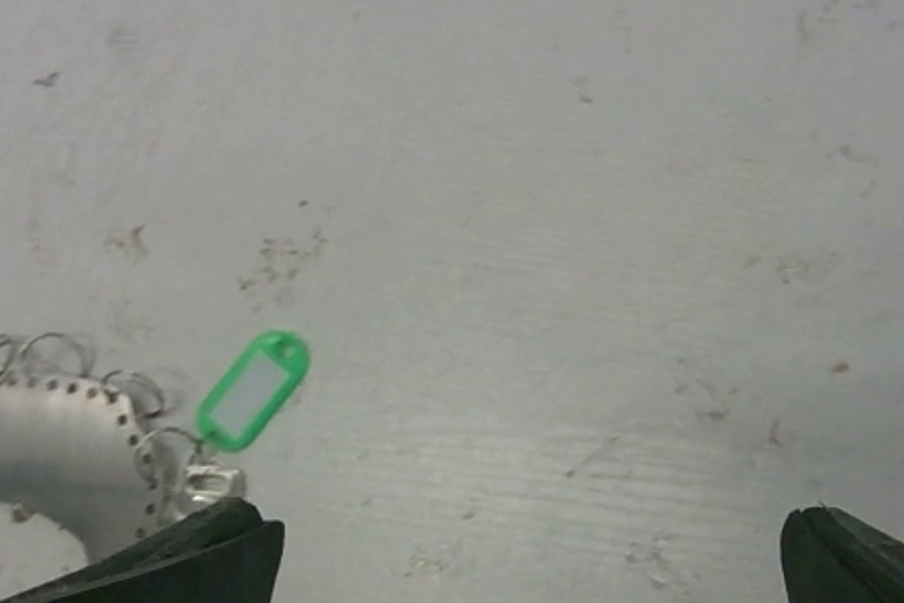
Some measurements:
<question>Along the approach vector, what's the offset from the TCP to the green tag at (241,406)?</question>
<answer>around 0.124 meters</answer>
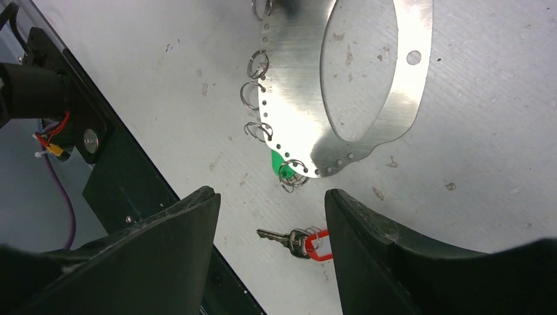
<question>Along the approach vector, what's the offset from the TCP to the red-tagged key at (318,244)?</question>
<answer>around 0.009 meters</answer>
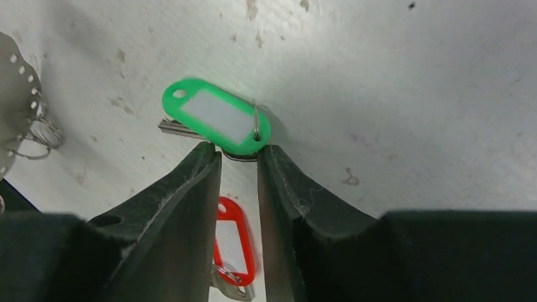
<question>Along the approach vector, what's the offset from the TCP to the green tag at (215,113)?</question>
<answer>around 0.013 meters</answer>
